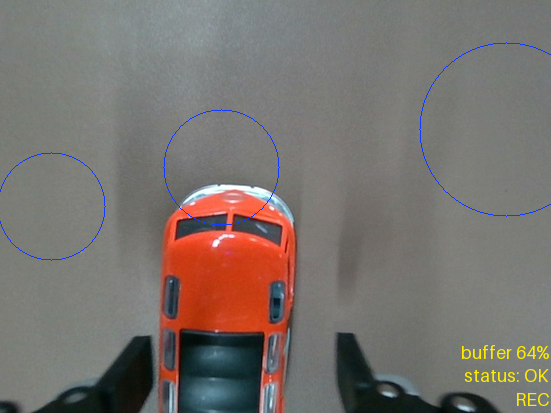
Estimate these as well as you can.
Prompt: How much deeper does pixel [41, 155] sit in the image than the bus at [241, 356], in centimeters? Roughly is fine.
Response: approx. 3 cm

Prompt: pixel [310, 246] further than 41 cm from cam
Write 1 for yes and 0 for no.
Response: 0

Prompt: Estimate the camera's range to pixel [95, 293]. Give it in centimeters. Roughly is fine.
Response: approx. 16 cm

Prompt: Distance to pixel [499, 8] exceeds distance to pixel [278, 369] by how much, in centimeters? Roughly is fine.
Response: approx. 3 cm

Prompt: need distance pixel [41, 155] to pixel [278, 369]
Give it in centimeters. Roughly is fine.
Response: approx. 13 cm

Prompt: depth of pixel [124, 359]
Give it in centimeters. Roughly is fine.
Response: approx. 13 cm

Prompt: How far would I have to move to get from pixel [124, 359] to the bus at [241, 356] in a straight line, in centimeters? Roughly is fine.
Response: approx. 4 cm

